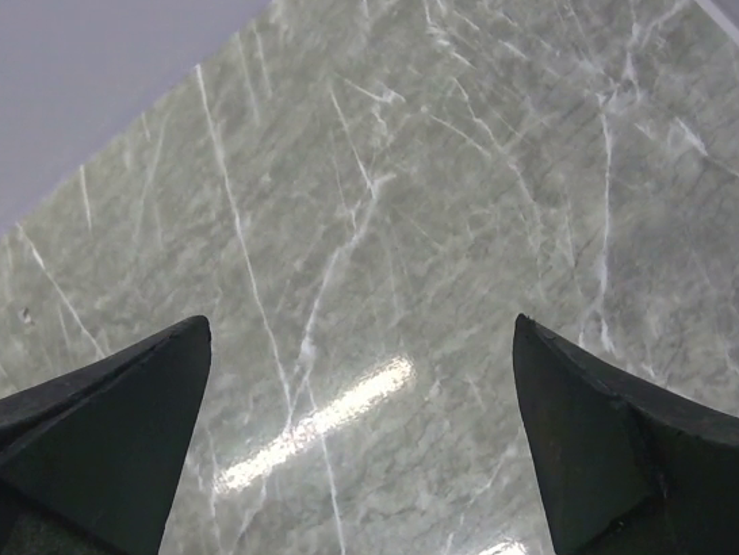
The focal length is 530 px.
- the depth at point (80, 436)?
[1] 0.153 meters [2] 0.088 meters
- 2
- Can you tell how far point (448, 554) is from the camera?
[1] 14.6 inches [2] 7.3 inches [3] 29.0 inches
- 1
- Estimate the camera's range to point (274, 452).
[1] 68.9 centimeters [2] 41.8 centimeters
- 2
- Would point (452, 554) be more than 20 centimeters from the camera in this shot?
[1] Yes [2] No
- 1
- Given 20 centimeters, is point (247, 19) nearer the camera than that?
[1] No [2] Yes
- 1
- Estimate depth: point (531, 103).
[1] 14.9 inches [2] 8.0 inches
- 1
